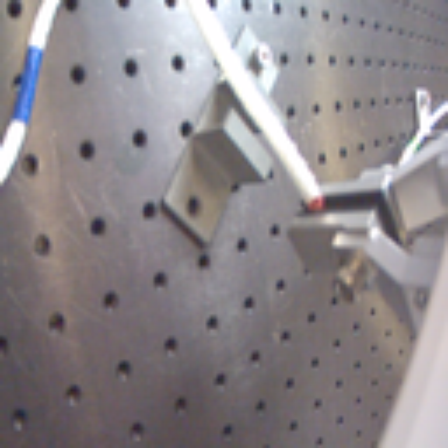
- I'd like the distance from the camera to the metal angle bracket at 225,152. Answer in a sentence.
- The metal angle bracket at 225,152 sits 0.163 m from the camera.
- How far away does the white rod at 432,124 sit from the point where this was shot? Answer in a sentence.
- Looking through the camera, the white rod at 432,124 is about 0.336 m away.
